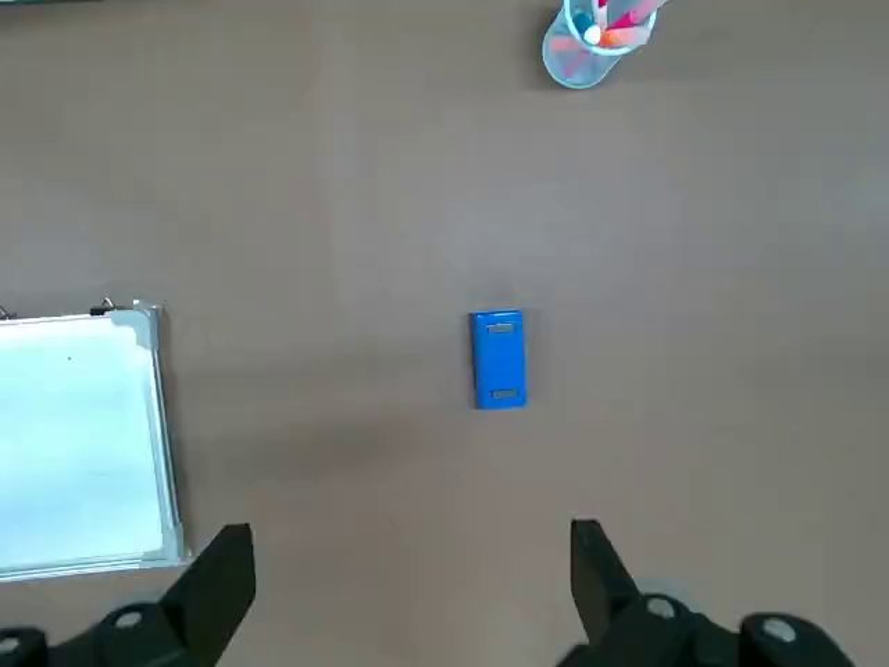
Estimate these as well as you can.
Query: In the left-right direction, how far is the blue eraser near (497,332) from the fingers? No need to be exact. Use a full sentence.
Result: The left/right displacement of the blue eraser near (497,332) relative to the tool tip is 6 centimetres right.
Query: Please estimate how far the blue eraser near (497,332) lies ahead of the gripper tips along its pointing axis. No need to be exact. Use a full sentence.
Result: The approach-axis offset between the TCP and the blue eraser near (497,332) is 43 centimetres.
